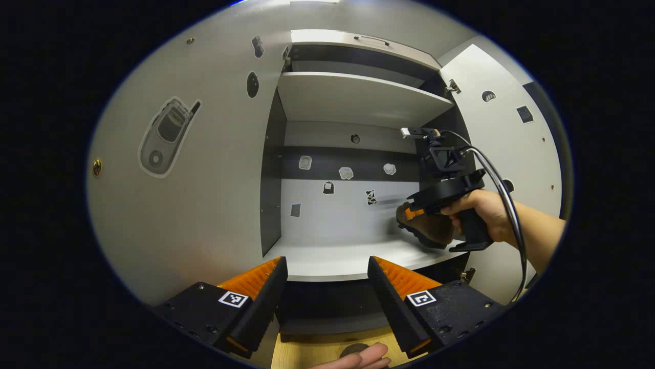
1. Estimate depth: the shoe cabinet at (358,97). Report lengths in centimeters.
37.0cm
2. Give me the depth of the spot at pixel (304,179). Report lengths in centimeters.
50.8cm
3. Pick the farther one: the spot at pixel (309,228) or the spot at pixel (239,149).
the spot at pixel (309,228)
